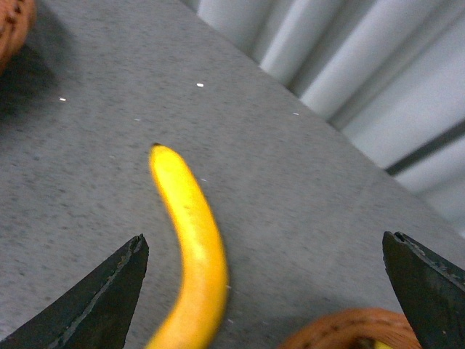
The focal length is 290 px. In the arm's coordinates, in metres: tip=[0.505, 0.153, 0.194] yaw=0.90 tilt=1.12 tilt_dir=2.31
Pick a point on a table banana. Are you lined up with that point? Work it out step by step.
Table banana: at (191, 241)
Spot straight below the gripper: (183, 305)
Offset right in the picture ≈ 0.000 m
Offset up in the picture ≈ 0.047 m
Picture right, in the arm's axes = (cos(yaw), sin(yaw)) = (cos(0.90), sin(0.90)) = (0.622, 0.783)
Picture up, in the arm's axes = (-sin(yaw), cos(yaw)) = (-0.783, 0.622)
Move = offset right × picture right + offset up × picture up = 0.000 × (0.622, 0.783) + 0.047 × (-0.783, 0.622) = (-0.037, 0.029) m
Goal = tip + move = (0.505, 0.153) + (-0.037, 0.029) = (0.468, 0.182) m
Distance to move = √((-0.037)² + 0.029²) = 0.047 m
Lined up (within 0.02 m)? 0.047 ≥ 0.02, so no
